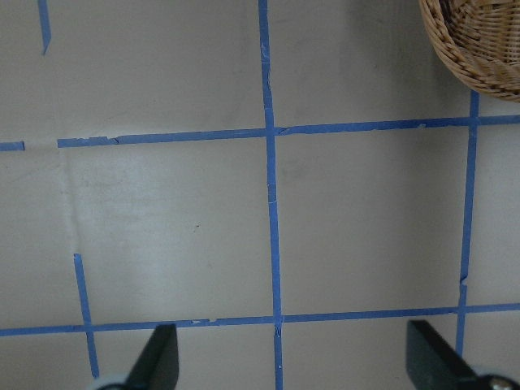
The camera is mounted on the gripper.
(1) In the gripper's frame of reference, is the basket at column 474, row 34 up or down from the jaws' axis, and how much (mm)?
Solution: 209 up
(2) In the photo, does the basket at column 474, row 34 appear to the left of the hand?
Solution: Nope
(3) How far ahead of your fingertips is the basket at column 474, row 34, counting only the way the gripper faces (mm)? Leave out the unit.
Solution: 263
